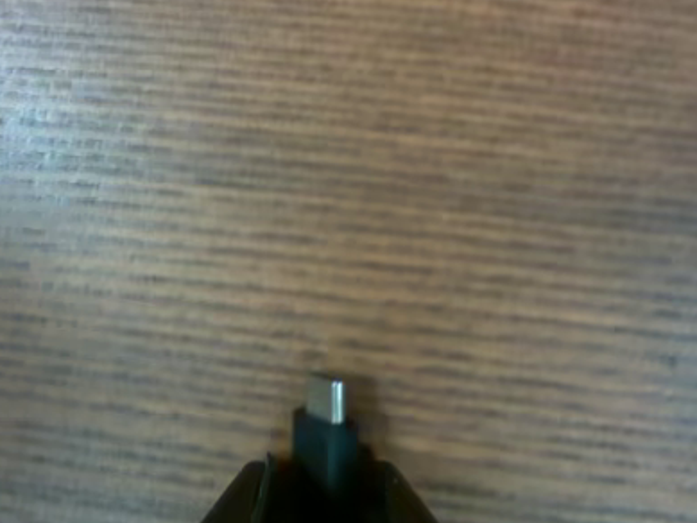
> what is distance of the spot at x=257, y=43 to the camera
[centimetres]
9.3
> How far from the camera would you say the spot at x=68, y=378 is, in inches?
3.8
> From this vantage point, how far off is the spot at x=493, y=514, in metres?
0.096
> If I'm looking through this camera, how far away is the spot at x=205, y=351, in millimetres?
96
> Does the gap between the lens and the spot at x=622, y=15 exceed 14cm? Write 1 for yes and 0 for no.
0
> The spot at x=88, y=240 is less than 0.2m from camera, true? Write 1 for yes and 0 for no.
1
